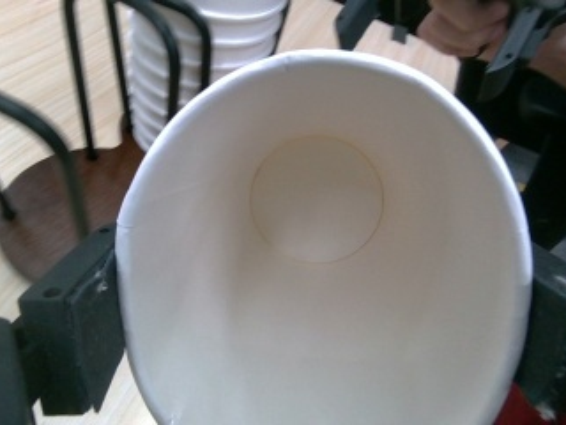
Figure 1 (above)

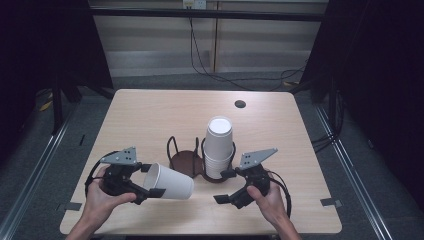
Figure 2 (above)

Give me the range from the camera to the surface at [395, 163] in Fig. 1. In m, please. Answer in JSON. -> {"value_m": 0.107}
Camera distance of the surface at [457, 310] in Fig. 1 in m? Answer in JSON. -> {"value_m": 0.085}
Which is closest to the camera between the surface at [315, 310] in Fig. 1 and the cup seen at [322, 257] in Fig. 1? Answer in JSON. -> {"value": "surface at [315, 310] in Fig. 1"}
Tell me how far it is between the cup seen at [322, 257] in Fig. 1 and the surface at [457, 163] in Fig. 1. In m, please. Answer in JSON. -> {"value_m": 0.080}
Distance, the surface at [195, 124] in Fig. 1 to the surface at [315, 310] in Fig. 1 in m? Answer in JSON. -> {"value_m": 0.074}
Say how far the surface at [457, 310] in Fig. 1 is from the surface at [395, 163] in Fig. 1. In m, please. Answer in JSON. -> {"value_m": 0.042}
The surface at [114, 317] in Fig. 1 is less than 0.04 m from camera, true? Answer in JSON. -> {"value": false}
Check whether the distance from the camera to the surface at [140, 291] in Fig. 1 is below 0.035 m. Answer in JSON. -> {"value": false}
